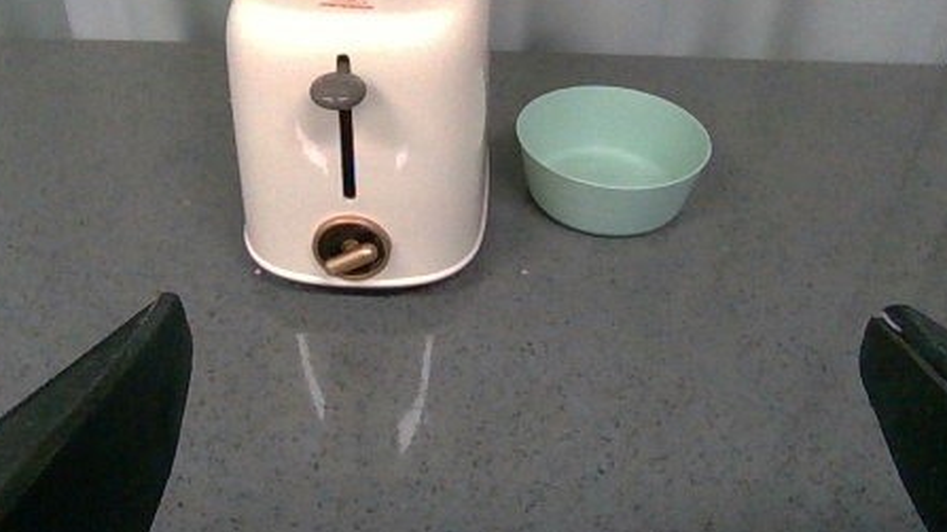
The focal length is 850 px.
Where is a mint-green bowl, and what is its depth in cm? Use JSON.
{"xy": [617, 155], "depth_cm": 57.9}
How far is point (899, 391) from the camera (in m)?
0.093
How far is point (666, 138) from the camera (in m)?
0.558
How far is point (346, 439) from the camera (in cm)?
37.9
